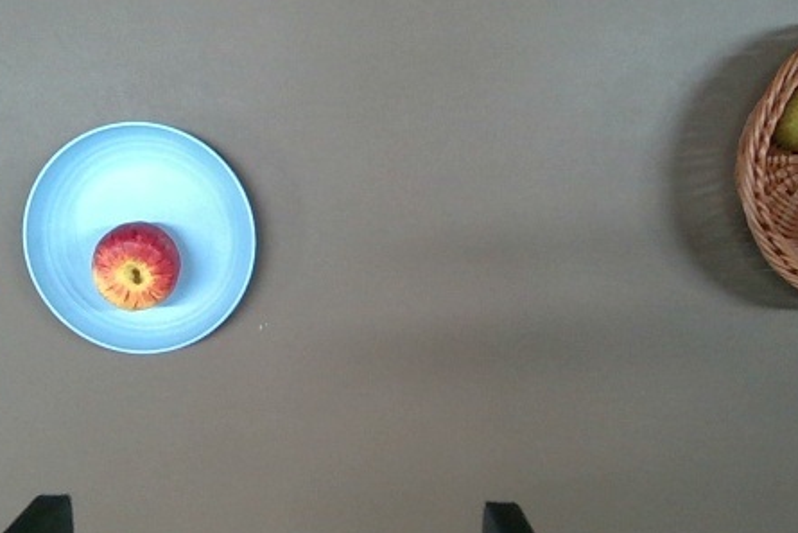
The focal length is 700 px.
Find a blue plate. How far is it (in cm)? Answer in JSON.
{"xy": [131, 171], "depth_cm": 60.2}
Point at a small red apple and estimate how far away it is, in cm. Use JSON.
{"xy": [135, 266], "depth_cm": 55.8}
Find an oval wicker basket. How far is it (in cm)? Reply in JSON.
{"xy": [797, 227], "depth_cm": 60.5}
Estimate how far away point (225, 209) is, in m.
0.605
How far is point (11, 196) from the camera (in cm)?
61.1
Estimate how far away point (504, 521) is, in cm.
13.8
